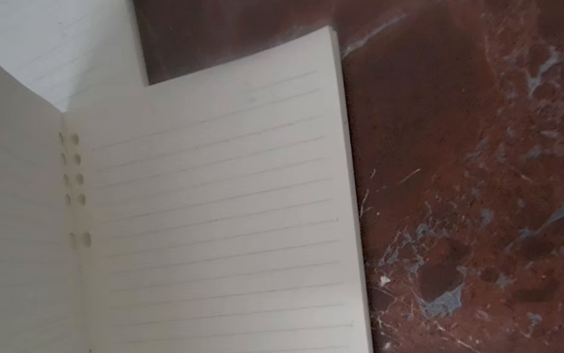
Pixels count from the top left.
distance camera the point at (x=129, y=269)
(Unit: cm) 23.1 cm
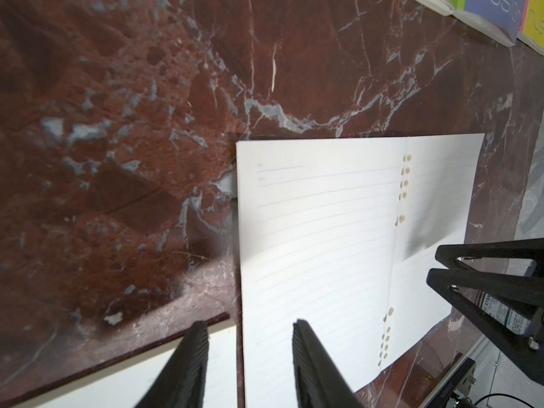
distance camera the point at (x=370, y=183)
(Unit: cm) 17.5 cm
